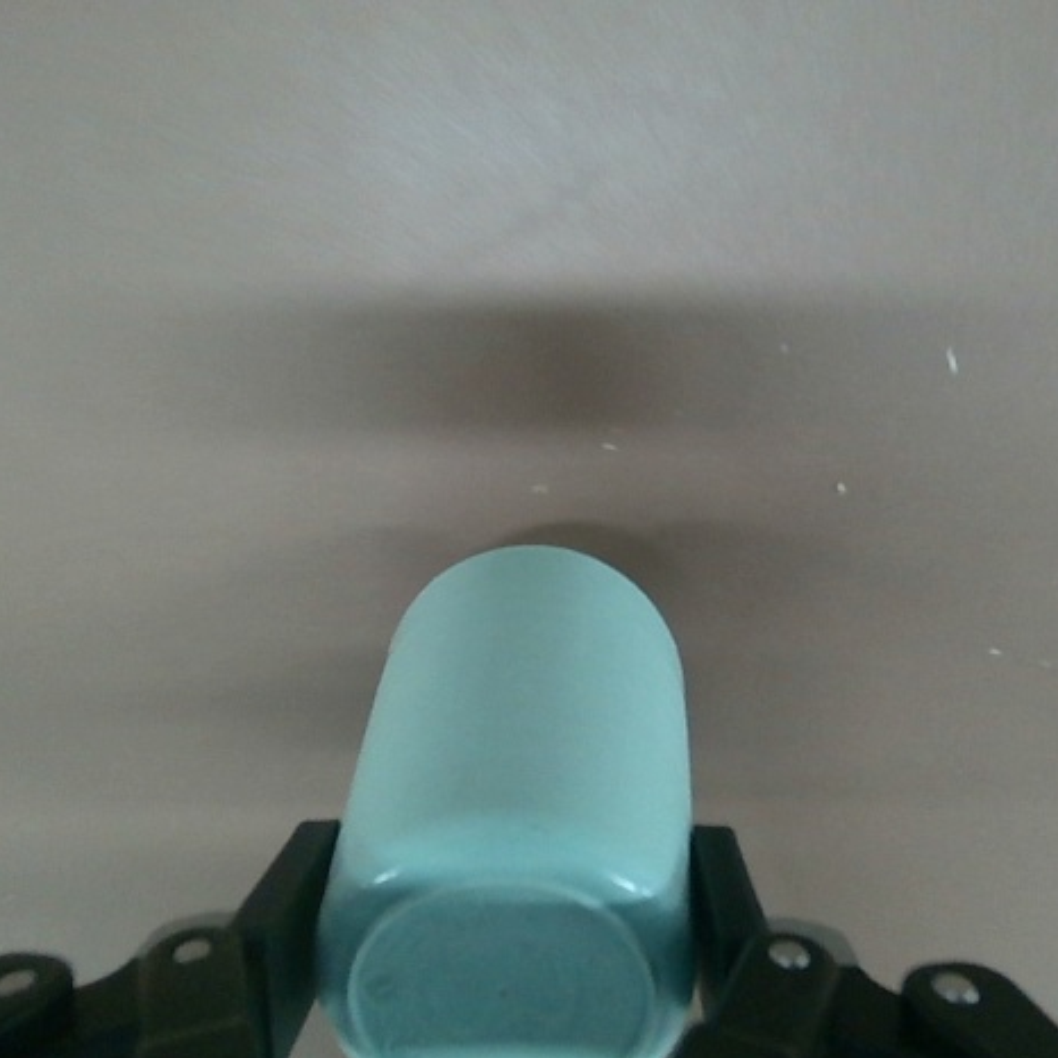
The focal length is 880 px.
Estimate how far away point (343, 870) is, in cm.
12.8
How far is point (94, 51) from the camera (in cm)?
18.7
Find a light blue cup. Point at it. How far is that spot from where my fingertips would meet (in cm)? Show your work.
Where the fingertips would meet: pixel (522, 868), depth ≈ 16.4 cm
Light blue cup: pixel (507, 929), depth ≈ 12.1 cm
Forward = object depth - fingertip depth = 12.1 - 16.4 = -4.3 cm
Right of the fingertips ≈ 0.1 cm
Down from the fingertips ≈ -0.7 cm
Distance = √(forward² + right² + down²) = √((-4.3)² + 0.1² + (-0.7)²) = 4.4 cm
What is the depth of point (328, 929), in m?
0.13
